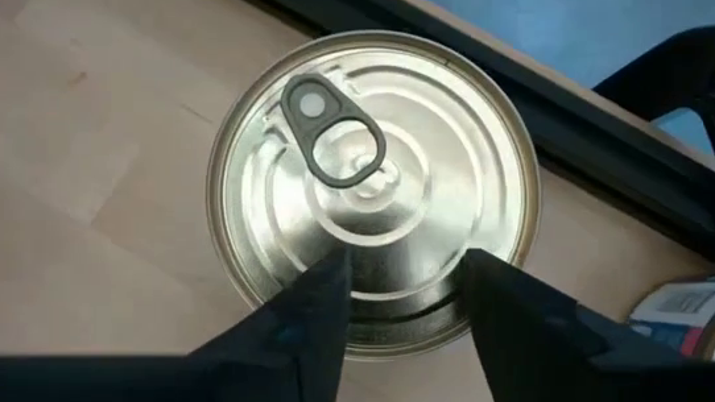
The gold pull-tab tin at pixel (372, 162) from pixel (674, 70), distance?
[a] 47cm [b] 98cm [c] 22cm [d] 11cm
d

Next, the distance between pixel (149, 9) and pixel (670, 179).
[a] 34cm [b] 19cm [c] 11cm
b

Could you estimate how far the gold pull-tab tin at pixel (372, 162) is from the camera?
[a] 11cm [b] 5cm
a

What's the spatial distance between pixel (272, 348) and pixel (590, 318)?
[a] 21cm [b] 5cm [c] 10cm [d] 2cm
b

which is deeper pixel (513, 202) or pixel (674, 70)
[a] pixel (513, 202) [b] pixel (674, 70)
b

